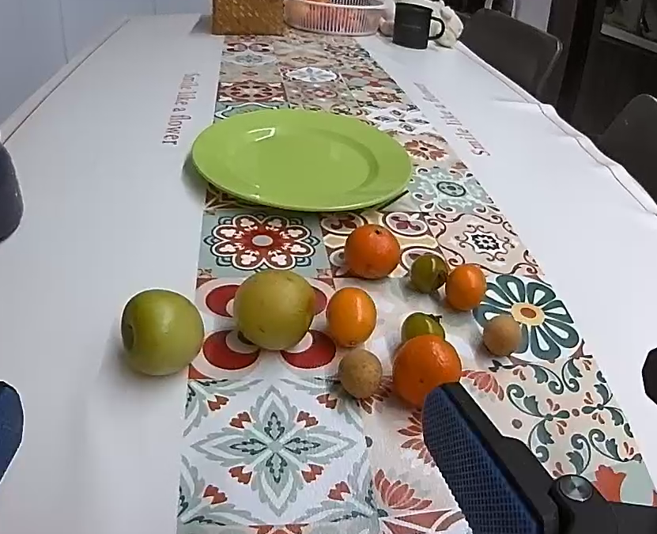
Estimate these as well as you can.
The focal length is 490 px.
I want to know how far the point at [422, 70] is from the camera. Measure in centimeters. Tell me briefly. 87.0 cm from the camera.
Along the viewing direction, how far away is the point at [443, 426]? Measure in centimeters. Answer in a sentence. Its depth is about 10.7 cm.
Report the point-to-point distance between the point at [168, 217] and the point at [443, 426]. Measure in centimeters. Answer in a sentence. I'd say 34.6 cm.
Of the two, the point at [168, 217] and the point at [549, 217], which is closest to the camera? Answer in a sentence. The point at [168, 217] is in front.
